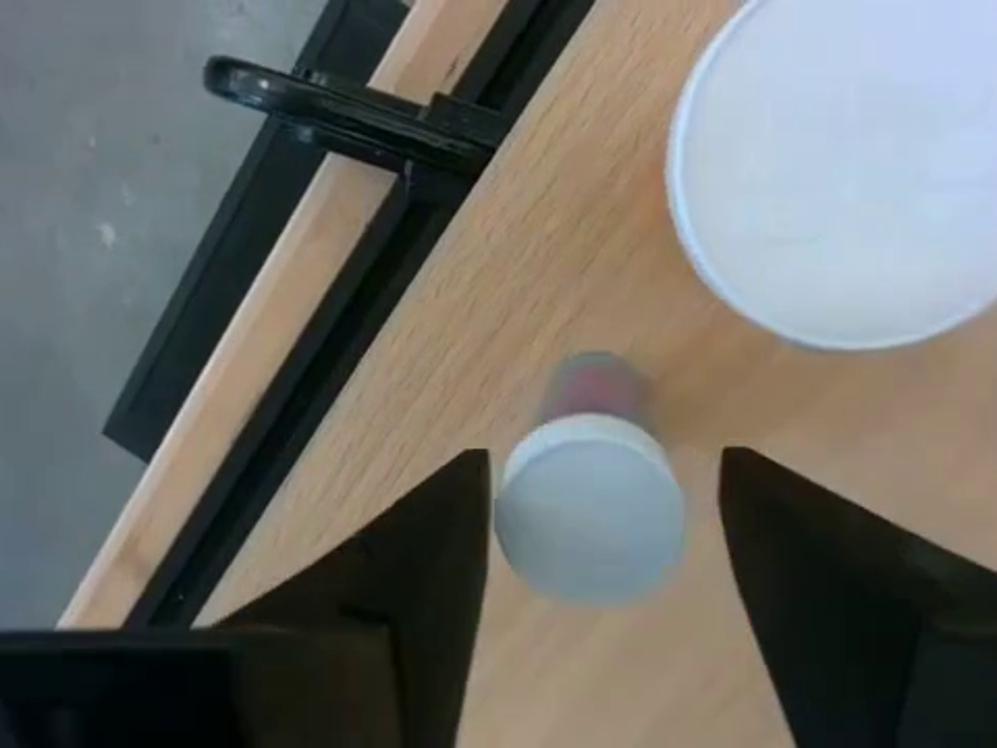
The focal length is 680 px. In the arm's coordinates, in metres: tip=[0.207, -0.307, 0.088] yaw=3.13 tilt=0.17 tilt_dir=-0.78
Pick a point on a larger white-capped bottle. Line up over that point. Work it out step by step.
Larger white-capped bottle: at (873, 169)
Going straight down, the gripper lands at: (623, 484)
Gap right in the image ≈ 0.027 m
Gap up in the image ≈ 0.047 m
Image right, in the arm's axes = (cos(yaw), sin(yaw)) = (cos(3.13), sin(3.13)) = (-1.000, 0.012)
Image up, in the arm's axes = (-sin(yaw), cos(yaw)) = (-0.012, -1.000)
Move = gap right × image right + gap up × image up = 0.027 × (-1.000, 0.012) + 0.047 × (-0.012, -1.000) = (-0.028, -0.047) m
Target = tip + move = (0.207, -0.307) + (-0.028, -0.047) = (0.179, -0.354) m
Distance to move = √((-0.028)² + (-0.047)²) = 0.055 m
Lined up before the move (within 0.02 m)? 0.055 ≥ 0.02, so no
